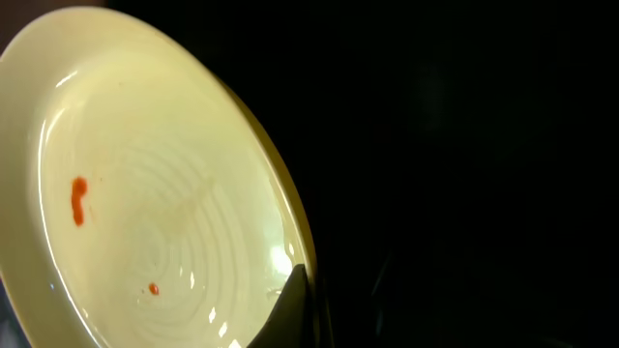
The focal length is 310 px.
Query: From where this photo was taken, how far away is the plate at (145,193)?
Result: Around 14 cm
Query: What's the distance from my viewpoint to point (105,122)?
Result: Around 15 cm
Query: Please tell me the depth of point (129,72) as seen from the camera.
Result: Around 14 cm
